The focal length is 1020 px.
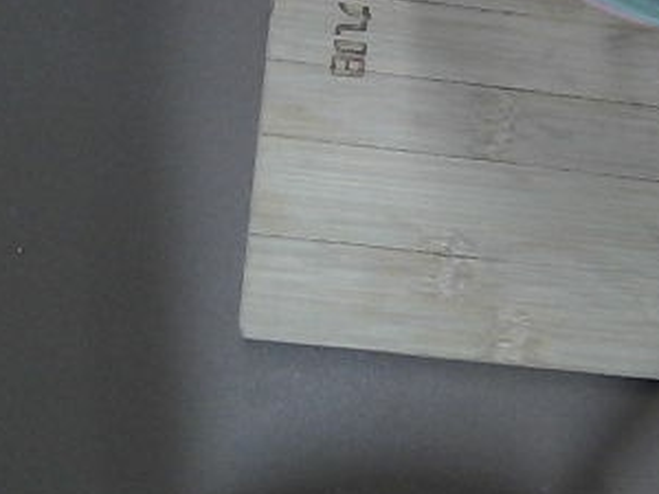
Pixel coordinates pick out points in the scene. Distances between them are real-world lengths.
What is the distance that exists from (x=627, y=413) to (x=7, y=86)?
22.2cm

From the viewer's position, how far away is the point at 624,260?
0.31 meters

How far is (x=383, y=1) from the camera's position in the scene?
290 millimetres

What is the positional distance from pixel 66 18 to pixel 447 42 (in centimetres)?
11.4

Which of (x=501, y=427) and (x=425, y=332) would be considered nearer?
(x=425, y=332)

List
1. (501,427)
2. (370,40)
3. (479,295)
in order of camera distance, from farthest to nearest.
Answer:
1. (501,427)
2. (479,295)
3. (370,40)

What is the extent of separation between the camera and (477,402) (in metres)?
0.34

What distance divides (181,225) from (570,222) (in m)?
0.12

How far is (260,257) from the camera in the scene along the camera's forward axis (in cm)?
31.2

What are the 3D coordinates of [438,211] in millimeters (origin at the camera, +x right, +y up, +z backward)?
(33, 11, -307)

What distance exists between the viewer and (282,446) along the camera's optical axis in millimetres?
341

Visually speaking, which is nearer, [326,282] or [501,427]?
[326,282]

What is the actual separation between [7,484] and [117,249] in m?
0.09

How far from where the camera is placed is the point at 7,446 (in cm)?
34.3

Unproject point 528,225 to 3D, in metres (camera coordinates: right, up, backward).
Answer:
(0.061, 0.007, -0.307)

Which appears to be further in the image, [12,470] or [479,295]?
[12,470]

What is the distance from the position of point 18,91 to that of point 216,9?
65 millimetres

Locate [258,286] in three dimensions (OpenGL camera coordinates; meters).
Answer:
(-0.021, -0.012, -0.315)

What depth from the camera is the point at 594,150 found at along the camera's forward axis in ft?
0.99

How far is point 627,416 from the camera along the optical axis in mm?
335

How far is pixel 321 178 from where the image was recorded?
305 millimetres

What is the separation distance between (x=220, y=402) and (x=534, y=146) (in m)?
0.13

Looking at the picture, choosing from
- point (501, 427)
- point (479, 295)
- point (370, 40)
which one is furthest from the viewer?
point (501, 427)
